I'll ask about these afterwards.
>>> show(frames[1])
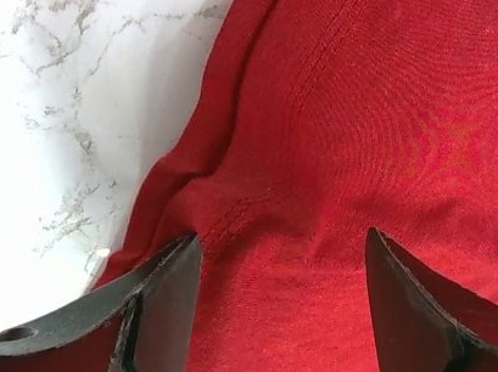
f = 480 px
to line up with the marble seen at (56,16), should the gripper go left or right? left
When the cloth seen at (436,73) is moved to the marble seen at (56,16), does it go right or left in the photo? left
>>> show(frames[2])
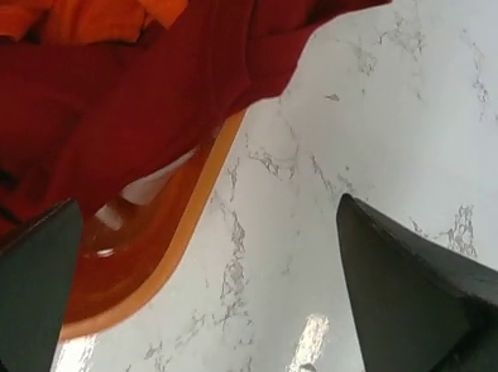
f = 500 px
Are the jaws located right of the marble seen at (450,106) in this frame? no
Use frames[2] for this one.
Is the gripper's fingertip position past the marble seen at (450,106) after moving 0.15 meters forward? no
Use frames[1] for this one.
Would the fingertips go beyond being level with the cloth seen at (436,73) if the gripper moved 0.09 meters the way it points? yes
